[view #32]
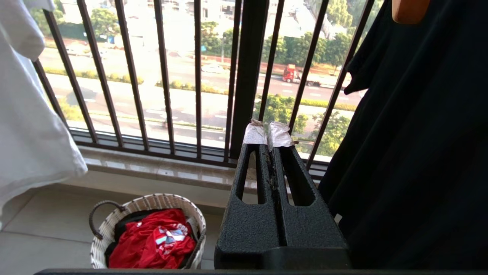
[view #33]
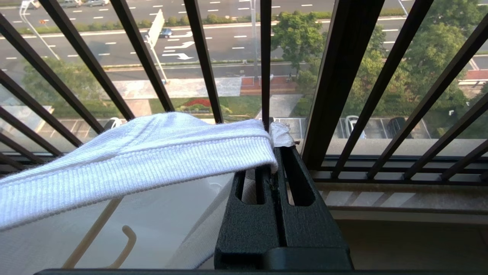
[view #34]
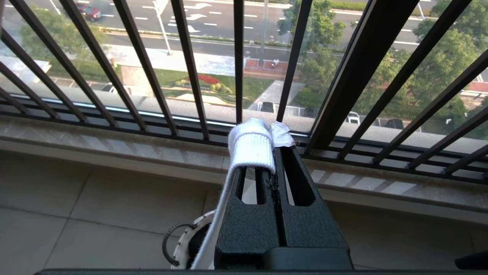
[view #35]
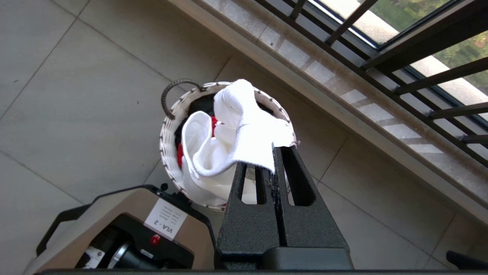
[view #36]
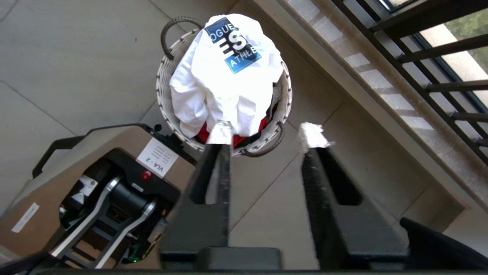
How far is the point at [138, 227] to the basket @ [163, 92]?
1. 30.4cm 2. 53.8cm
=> 2. 53.8cm
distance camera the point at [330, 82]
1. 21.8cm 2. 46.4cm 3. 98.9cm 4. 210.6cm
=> 3. 98.9cm
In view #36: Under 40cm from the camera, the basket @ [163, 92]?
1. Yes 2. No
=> 2. No
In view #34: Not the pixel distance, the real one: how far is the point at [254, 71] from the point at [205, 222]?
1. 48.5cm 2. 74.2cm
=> 1. 48.5cm
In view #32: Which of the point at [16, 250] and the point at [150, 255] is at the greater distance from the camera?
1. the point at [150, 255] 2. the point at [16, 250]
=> 2. the point at [16, 250]
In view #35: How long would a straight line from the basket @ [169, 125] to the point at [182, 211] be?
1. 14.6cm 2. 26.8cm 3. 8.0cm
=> 2. 26.8cm
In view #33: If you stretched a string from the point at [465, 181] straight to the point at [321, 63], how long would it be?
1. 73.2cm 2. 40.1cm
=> 1. 73.2cm
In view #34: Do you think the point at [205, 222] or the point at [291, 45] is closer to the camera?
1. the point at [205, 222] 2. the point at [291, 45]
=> 2. the point at [291, 45]
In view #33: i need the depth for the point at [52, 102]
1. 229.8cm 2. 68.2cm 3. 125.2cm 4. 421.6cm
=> 2. 68.2cm
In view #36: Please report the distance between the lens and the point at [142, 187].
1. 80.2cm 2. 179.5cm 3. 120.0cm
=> 1. 80.2cm
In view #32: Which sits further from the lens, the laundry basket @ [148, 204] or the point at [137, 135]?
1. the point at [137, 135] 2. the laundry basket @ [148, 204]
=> 1. the point at [137, 135]
